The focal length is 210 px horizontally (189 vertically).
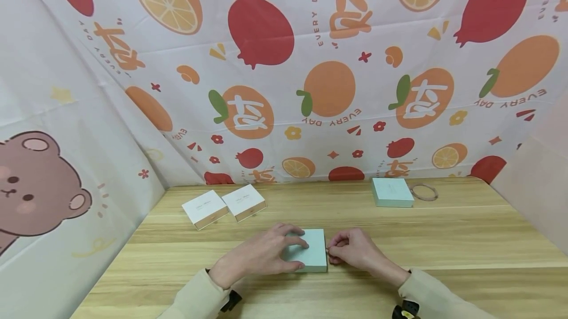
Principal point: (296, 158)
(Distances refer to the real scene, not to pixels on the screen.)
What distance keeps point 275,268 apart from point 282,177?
1.088 ft

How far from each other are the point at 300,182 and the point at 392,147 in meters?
0.295

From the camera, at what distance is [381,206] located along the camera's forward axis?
1.909 ft

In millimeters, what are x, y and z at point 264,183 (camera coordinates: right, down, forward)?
(-105, 91, 682)

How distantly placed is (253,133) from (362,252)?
0.385 meters

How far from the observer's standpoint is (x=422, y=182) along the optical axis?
637 millimetres

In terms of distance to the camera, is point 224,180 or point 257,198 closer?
point 257,198

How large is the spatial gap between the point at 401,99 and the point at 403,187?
27.9cm

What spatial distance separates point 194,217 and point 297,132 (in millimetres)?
352

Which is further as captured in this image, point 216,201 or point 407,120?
point 216,201

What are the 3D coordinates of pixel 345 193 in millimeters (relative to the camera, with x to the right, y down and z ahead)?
(145, 116, 631)

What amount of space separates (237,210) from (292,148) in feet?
0.760

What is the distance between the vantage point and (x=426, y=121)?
522 millimetres

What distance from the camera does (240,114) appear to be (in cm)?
50.1

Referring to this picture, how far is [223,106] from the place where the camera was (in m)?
0.480

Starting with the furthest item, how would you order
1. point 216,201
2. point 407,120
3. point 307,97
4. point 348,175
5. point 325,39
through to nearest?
1. point 348,175
2. point 216,201
3. point 407,120
4. point 307,97
5. point 325,39

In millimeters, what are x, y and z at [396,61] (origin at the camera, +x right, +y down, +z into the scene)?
(194, -211, 410)

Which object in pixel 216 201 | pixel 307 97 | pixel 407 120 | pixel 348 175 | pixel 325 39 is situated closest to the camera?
pixel 325 39

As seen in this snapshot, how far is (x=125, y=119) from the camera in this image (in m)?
0.491

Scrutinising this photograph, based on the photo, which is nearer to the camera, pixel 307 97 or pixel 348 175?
pixel 307 97

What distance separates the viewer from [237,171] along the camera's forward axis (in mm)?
625

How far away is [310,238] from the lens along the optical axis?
470mm

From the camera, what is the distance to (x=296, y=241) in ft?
1.374
